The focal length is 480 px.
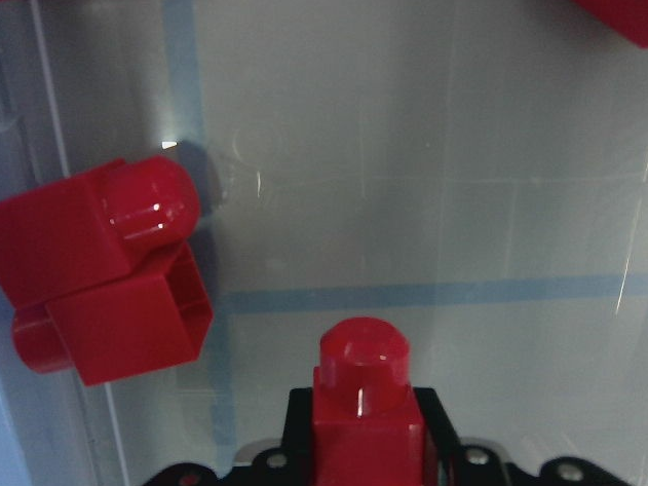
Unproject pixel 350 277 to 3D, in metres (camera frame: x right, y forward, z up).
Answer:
(0.010, 0.185, -0.014)

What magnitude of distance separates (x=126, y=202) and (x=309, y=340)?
0.09 metres

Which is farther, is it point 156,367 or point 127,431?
point 127,431

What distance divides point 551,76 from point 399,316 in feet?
0.34

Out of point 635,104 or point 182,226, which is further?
point 635,104

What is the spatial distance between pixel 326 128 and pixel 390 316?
0.08 meters

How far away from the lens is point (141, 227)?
13.9 centimetres

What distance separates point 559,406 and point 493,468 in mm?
128

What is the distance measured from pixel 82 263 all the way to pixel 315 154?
8.3 centimetres

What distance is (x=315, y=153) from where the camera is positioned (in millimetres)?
169

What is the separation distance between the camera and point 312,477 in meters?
0.13

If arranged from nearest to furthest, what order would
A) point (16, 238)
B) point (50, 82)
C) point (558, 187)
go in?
1. point (16, 238)
2. point (50, 82)
3. point (558, 187)

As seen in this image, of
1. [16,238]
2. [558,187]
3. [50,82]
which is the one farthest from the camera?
[558,187]

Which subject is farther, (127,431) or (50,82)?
(127,431)

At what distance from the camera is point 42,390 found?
172 mm

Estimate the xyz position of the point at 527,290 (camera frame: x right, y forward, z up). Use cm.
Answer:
(8.3, 19.3, -1.9)

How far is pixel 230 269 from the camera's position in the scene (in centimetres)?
18.0

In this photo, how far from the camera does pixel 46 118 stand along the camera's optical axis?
0.16 m

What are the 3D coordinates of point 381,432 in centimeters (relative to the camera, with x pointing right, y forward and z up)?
(1.6, 13.1, -5.2)

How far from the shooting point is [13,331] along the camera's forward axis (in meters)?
0.15

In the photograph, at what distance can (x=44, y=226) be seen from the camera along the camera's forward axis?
13.4 cm

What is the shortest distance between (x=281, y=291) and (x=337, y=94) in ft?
0.25

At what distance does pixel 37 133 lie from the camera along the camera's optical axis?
15.9cm
